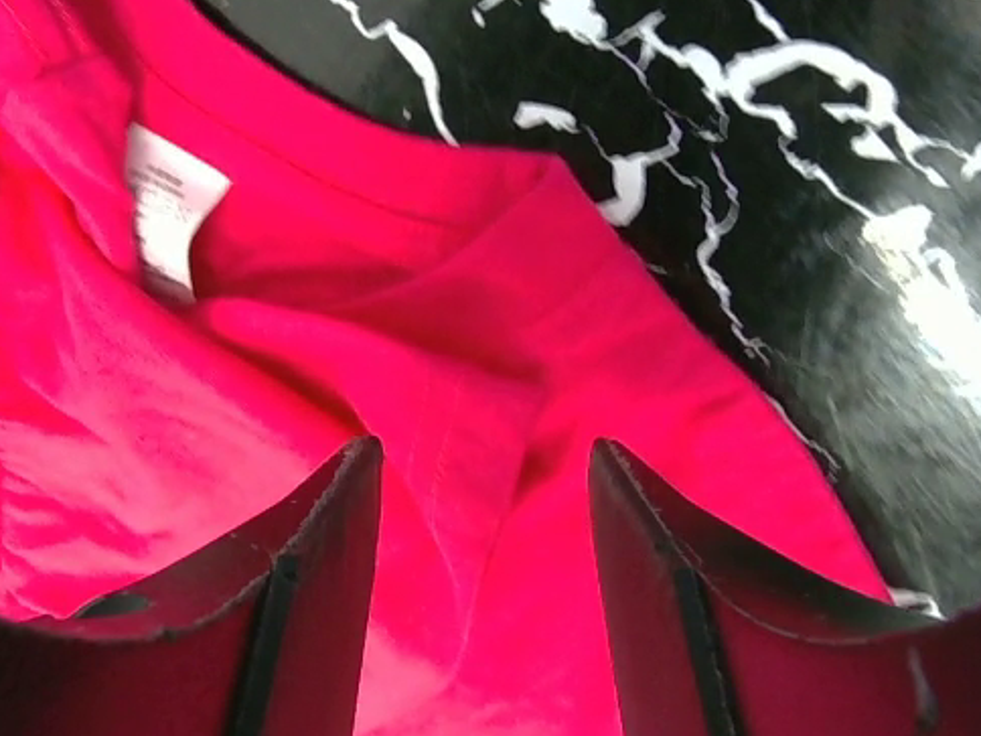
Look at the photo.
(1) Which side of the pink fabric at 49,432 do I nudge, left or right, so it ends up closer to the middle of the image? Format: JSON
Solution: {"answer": "left"}
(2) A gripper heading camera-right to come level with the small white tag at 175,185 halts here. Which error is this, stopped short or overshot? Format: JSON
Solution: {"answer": "overshot"}
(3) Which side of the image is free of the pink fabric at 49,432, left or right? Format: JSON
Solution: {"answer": "right"}
